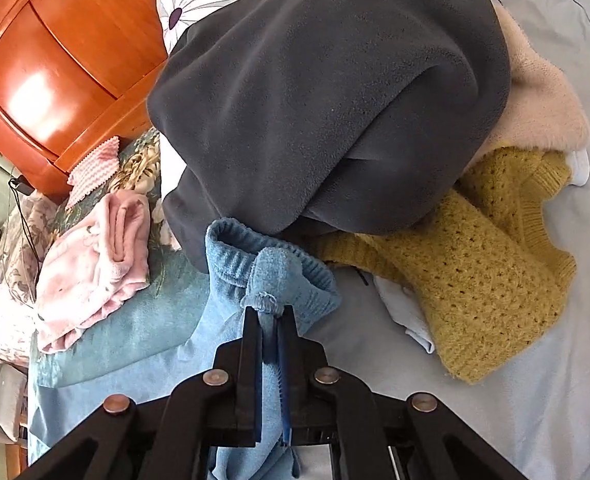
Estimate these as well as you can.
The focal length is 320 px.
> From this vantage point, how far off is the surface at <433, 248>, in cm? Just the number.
18.2
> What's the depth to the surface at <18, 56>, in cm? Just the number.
44.5
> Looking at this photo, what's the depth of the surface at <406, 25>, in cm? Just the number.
13.0
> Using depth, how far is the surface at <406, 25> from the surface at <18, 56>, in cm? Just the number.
85.4
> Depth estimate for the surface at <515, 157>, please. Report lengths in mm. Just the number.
174
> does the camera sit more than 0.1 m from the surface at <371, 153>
yes
